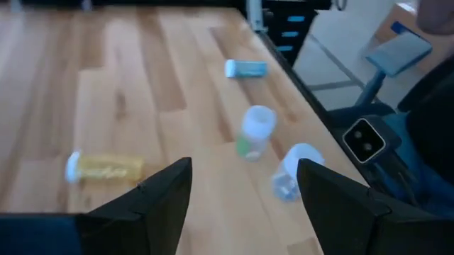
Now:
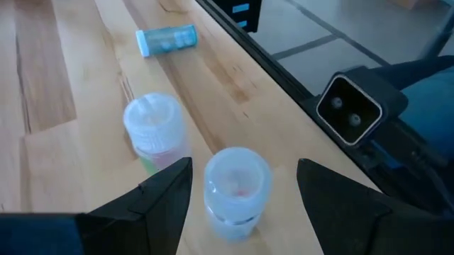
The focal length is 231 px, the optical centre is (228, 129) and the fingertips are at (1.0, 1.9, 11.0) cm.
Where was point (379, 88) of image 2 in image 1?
[386, 130]
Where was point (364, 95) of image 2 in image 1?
[376, 132]
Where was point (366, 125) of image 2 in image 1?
[374, 151]
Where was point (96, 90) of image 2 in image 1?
[198, 93]
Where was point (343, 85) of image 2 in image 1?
[364, 124]
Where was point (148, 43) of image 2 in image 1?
[235, 70]
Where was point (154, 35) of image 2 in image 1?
[239, 64]
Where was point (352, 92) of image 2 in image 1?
[368, 129]
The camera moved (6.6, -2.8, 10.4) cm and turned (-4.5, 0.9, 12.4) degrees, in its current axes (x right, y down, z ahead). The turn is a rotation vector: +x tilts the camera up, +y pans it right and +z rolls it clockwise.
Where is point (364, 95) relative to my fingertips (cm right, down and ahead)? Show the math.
Match in image 1: (376, 132)
Lens distortion: small, but the parallax is too slight for a reliable depth
Depth by eye ≈ 15.0 cm
Right of the camera ≈ 9.0 cm
Down from the camera ≈ -2.3 cm
Offset = (right, down, depth) − fingertips = (9.0, -2.3, 15.0) − (1.0, 1.9, 11.0) = (8.0, -4.2, 4.0) cm
Would the fingertips close on that exact spot? no
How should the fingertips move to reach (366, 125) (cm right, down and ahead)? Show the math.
Match in image 1: (374, 151)
Lens distortion: small
Without the rotation = (374, 151) rotated by (4.5, -0.9, -12.4) degrees = (368, 102)
Disparity in y = 102 − 125 = -23 px
Pixels from centre = 102 − 129 = -27 px
Depth = (focal length × move down − pixels from centre × move ahead) ÷ disparity = (231 × (-2.8) − (-27) × 10.4) ÷ (-23) = (-646.8 − (-280.8)) ÷ (-23) = -366 ÷ (-23) = 15.9 cm
Right of the camera = (x − centre x) × depth ÷ focal length = (366 − 228) × 15.9 ÷ 231 = 9.5 cm
Down from the camera = (y − centre y) × depth ÷ focal length = (125 − 129) × 15.9 ÷ 231 = -0.3 cm
Offset = (right, down, depth) − fingertips = (9.5, -0.3, 15.9) − (1.0, 1.9, 11.0) = (8.5, -2.2, 4.9) cm
Would the fingertips close on that exact spot? no
